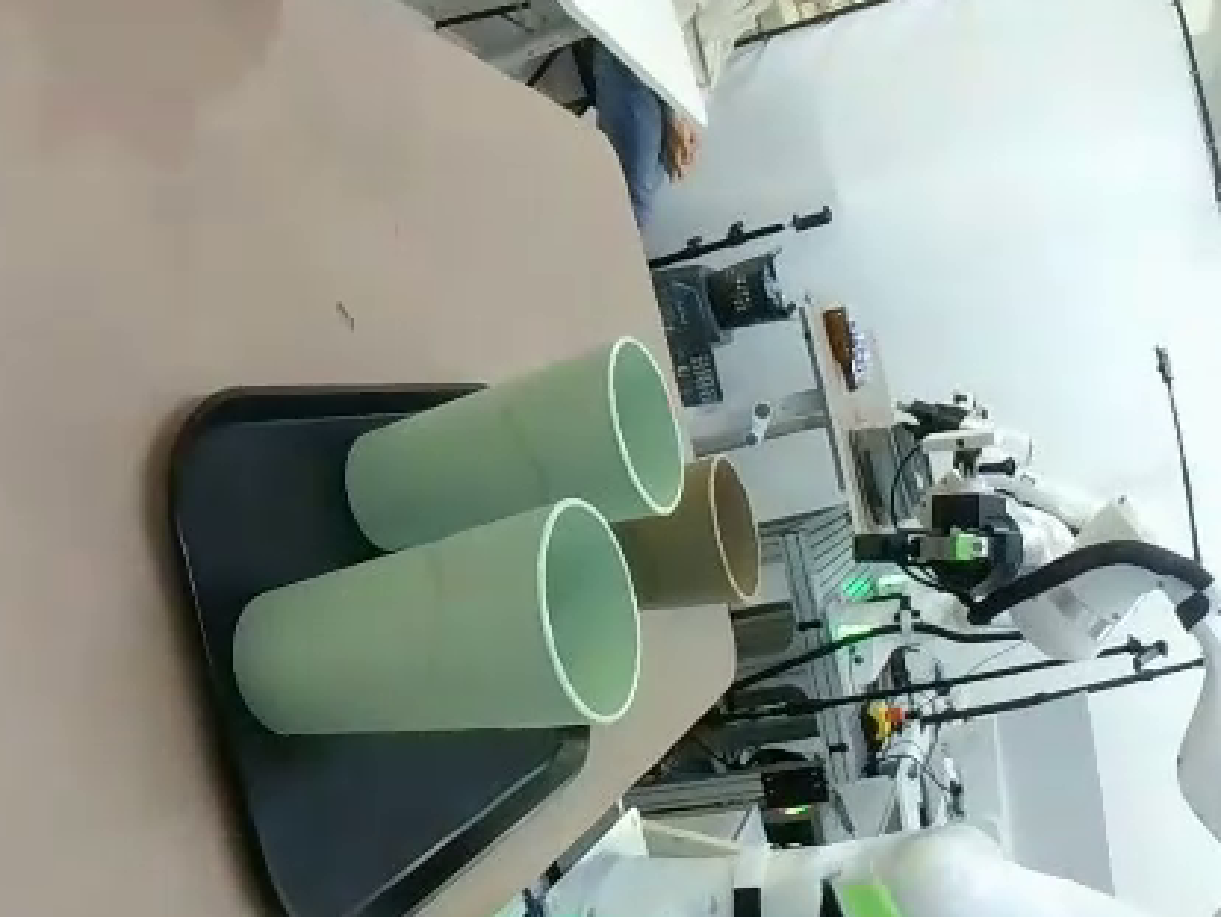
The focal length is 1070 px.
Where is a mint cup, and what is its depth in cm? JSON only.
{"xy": [440, 626], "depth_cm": 38.7}
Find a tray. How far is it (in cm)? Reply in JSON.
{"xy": [266, 464], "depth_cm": 47.3}
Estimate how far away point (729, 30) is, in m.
2.564
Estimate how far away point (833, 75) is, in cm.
320.6
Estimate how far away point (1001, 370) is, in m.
3.191
